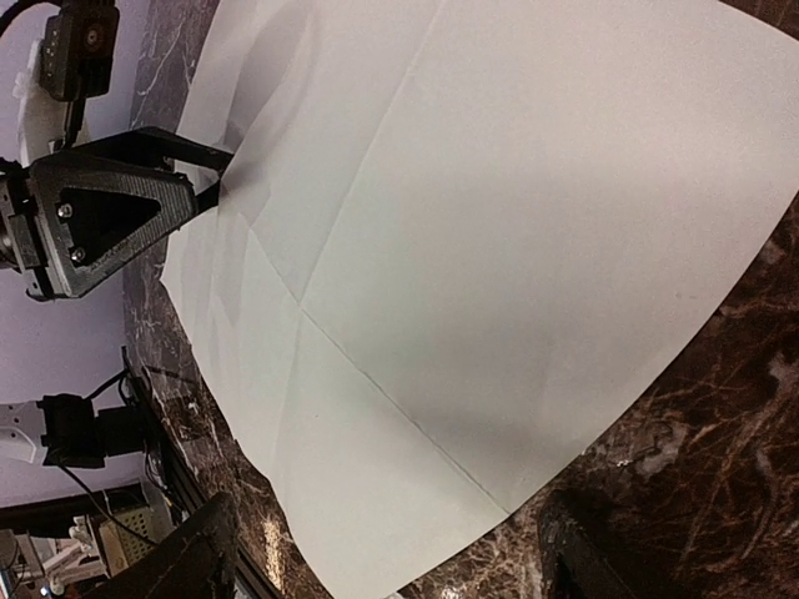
From the fingertips, how far forward (along the gripper axis) is the sheet at (490, 211), in cm?
=> 4.1
Find the gripper displacement, left-right and up-down in the camera view, that aligns it with the sheet at (490, 211). Give it in cm.
=> 2.5 to the right and 6.3 up
